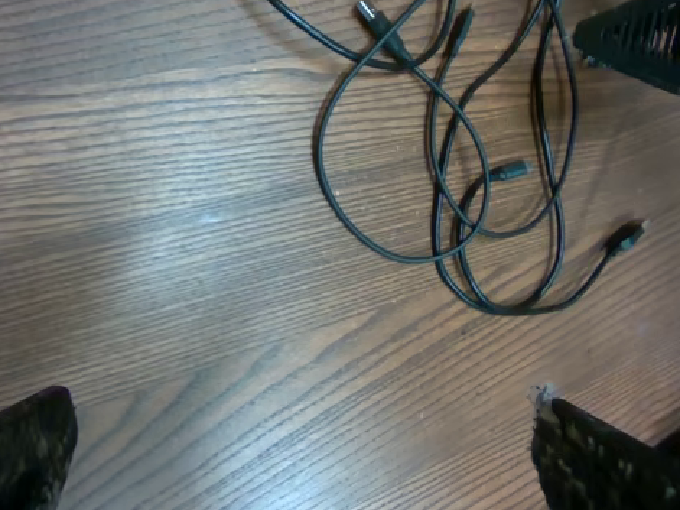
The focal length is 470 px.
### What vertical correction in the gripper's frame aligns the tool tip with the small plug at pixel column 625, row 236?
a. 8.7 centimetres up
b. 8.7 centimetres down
b

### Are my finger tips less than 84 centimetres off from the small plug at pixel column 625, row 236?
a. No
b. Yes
b

